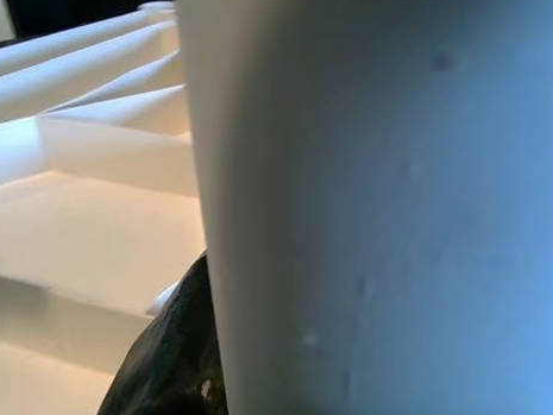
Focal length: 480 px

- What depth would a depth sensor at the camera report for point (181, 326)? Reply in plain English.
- About 2.5 in from the camera.
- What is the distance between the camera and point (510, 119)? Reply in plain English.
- About 1.7 in.
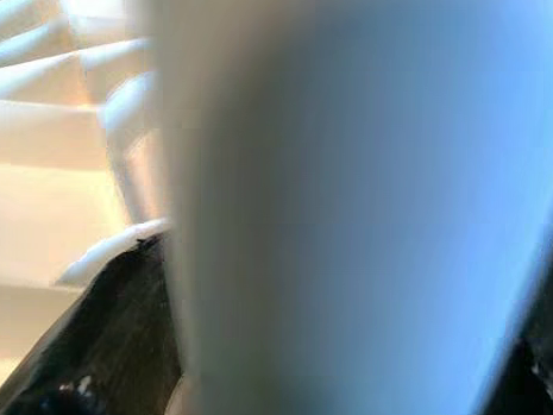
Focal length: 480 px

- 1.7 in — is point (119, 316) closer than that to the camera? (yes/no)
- No.
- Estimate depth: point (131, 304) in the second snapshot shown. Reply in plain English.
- Close to 2.7 in.
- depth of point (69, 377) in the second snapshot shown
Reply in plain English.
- 2.4 in.
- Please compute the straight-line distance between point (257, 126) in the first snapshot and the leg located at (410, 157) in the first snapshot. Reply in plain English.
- That's roughly 0.6 in.
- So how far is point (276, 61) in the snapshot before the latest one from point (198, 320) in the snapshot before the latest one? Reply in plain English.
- About 1.4 in.
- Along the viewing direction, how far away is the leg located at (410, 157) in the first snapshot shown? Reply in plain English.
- Around 1.8 in.
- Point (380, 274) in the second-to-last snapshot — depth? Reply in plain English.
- It's about 2.0 in away.
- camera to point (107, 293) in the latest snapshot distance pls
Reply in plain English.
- 2.7 in.
